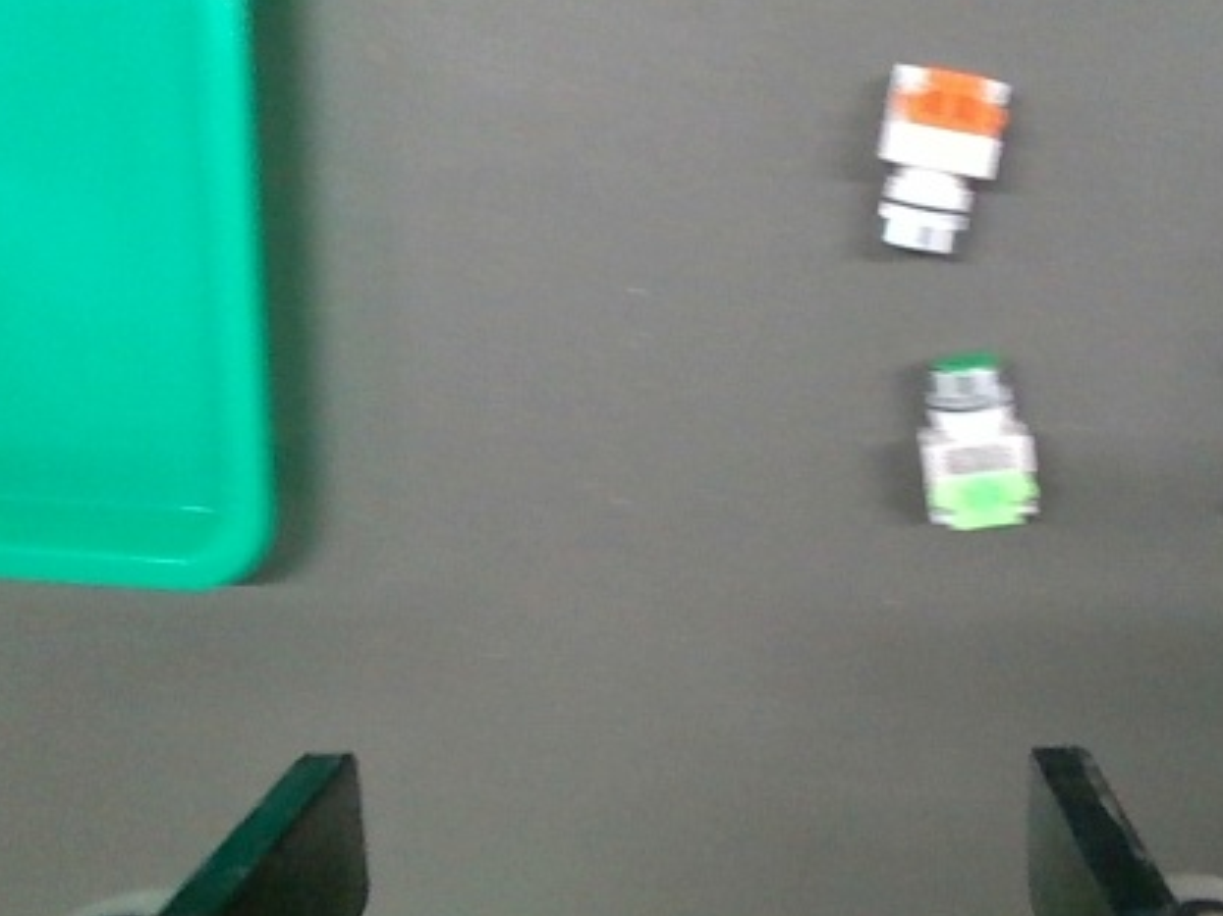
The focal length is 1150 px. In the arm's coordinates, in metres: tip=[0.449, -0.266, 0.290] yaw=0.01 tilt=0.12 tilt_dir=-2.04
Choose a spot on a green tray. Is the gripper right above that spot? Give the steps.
Green tray: pixel (39, 178)
Where the gripper would land: (789, 406)
Offset right in the picture ≈ -0.292 m
Offset up in the picture ≈ 0.095 m
Picture right, in the arm's axes = (cos(yaw), sin(yaw)) = (cos(0.01), sin(0.01)) = (1.000, 0.010)
Picture up, in the arm's axes = (-sin(yaw), cos(yaw)) = (-0.010, 1.000)
Move = offset right × picture right + offset up × picture up = -0.292 × (1.000, 0.010) + 0.095 × (-0.010, 1.000) = (-0.293, 0.092) m
Goal = tip + move = (0.449, -0.266) + (-0.293, 0.092) = (0.156, -0.174) m
Length of the move = √((-0.293)² + 0.092²) = 0.307 m
Lined up (within 0.02 m)? 0.307 ≥ 0.02, so no
